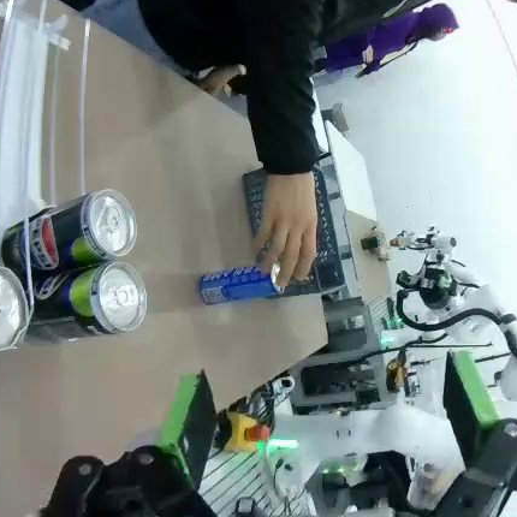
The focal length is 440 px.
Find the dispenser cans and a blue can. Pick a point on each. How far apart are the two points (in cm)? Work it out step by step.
Dispenser cans: pixel (59, 237), depth ≈ 30.8 cm
Blue can: pixel (238, 284), depth ≈ 65.7 cm
Gap in the image plane ≈ 11.6 cm
Depth gap = 65.7 − 30.8 = 34.9 cm
Distance = √(gap in the image plane² + depth gap²) = √(11.6² + 34.9²) = 36.8 cm
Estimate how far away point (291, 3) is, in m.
0.57
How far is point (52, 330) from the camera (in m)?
0.32
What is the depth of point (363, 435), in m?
0.94
